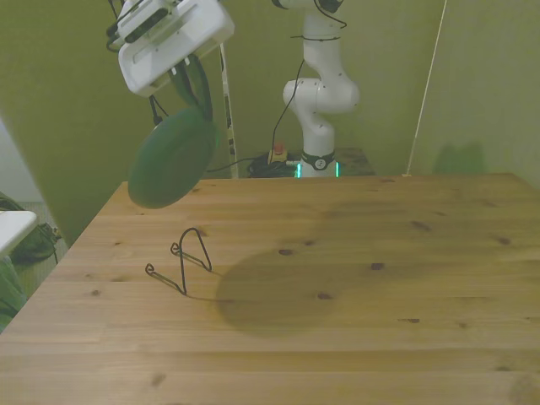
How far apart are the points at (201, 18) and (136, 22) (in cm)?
10.8
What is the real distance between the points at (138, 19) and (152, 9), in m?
0.028
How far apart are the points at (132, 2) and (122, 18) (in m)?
0.034
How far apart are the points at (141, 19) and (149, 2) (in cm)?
3.3
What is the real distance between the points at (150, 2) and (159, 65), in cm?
8.6
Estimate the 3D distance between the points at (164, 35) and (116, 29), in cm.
7.9
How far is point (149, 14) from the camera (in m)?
0.496
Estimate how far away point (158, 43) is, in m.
0.509
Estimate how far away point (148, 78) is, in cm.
52.5
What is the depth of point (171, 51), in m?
0.502
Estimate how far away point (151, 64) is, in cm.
51.7
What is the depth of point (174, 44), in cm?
49.9
